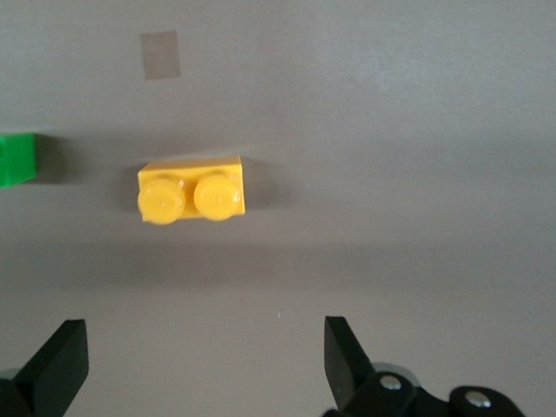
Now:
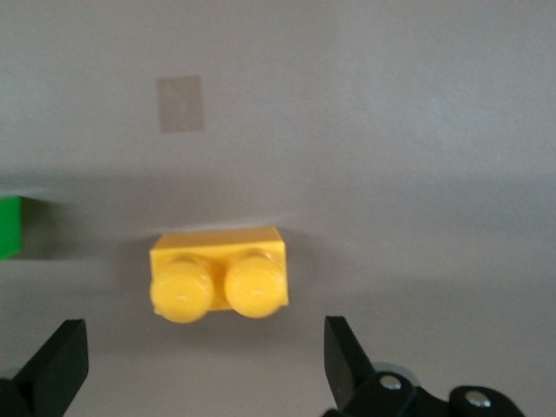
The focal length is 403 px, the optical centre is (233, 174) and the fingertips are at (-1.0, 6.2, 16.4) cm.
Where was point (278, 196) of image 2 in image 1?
[241, 131]
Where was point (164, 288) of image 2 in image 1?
[147, 197]
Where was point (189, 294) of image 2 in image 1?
[167, 202]
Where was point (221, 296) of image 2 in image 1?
[192, 205]
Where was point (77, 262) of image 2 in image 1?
[82, 184]
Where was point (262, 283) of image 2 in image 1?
[222, 194]
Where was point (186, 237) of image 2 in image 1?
[168, 164]
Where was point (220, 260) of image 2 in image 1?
[191, 178]
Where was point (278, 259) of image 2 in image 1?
[236, 177]
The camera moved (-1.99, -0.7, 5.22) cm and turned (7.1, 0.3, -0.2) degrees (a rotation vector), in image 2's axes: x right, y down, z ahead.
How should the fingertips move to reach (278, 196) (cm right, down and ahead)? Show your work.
Match in image 1: (241, 131)
Lens distortion: small
With the camera's turn undone = (241, 131) rotated by (-7.1, -0.3, 0.2) degrees = (239, 181)
Shift in x = 239 - 278 = -39 px
Pixels from centre = 239 - 233 = 6 px
Depth = (focal length × move right - pixels from centre × move ahead) / shift = (403 × (-1.99) - 6 × 5.22) / (-39) = (-801.97 - 31.32) / (-39) = -833.29 / (-39) = 21.4 cm
Right of the camera = (x - centre x) × depth / focal length = (278 - 233) × 21.4 / 403 = 2.4 cm
Down from the camera = (y - centre y) × depth / focal length = (196 - 174) × 21.4 / 403 = 1.2 cm
From the fingertips = (right, down, depth) - fingertips = (2.4, 1.2, 21.4) - (-1.0, 6.2, 16.4) = (3.4, -5.0, 5.0) cm
Would closing now pinch that exact spot? no
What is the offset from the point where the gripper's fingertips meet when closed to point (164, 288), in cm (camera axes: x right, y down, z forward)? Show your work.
Match in image 1: (147, 197)
Lens distortion: small
With the camera's turn undone = (147, 197) rotated by (-7.1, -0.3, 0.2) degrees = (143, 247)
Shift in y = 247 - 288 = -41 px
Pixels from centre = 247 - 174 = 73 px
Depth = (focal length × move down - pixels from centre × move ahead) / shift = (403 × (-0.7) - 73 × 5.22) / (-41) = (-282.1 - 381.06) / (-41) = -663.16 / (-41) = 16.2 cm
Right of the camera = (x - centre x) × depth / focal length = (164 - 233) × 16.2 / 403 = -2.8 cm
Down from the camera = (y - centre y) × depth / focal length = (288 - 174) × 16.2 / 403 = 4.6 cm
From the fingertips = (right, down, depth) - fingertips = (-2.8, 4.6, 16.2) - (-1.0, 6.2, 16.4) = (-1.8, -1.6, -0.2) cm
Would closing now pinch that exact spot? maybe
